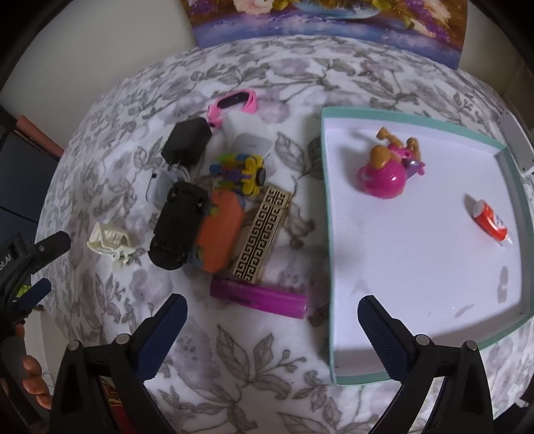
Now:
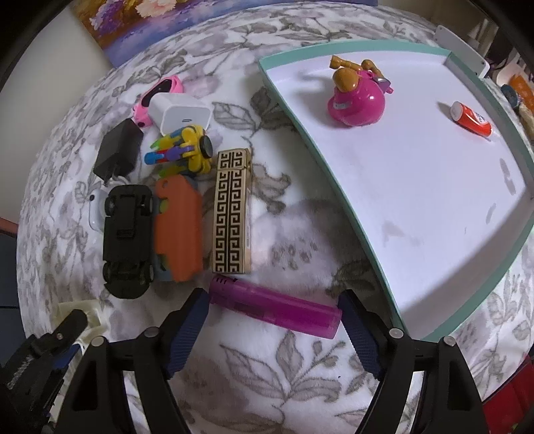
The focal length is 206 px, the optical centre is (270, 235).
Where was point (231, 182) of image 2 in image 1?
[269, 215]
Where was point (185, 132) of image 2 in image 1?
[248, 161]
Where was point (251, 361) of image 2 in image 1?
[235, 345]
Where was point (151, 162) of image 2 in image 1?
[213, 171]
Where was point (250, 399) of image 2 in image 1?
[222, 373]
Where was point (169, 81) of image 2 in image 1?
[247, 94]
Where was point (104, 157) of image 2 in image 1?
[174, 146]
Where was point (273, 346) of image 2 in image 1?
[255, 340]
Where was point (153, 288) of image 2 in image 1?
[184, 267]
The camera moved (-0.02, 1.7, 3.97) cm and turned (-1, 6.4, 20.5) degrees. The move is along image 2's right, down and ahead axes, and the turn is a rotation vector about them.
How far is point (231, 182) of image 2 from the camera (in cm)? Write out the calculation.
Match in image 1: (269, 215)
Lens distortion: small
Corrected for the turn = (269, 215) rotated by (1, -6.4, -20.5) degrees = (239, 217)
Parallax in y = 217 − 182 = 35 px
Pixels from centre = 217 − 235 = -18 px
Depth = (focal length × move down − pixels from centre × move ahead) ÷ parallax = (206 × 1.7 − (-18) × 3.97) ÷ 35 = (350.2 − (-71.46)) ÷ 35 = 421.66 ÷ 35 = 12.0 cm
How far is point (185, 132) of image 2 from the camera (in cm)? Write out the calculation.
Match in image 1: (248, 161)
Lens distortion: too large to triangulate
Depth by eye ≈ 11.2 cm
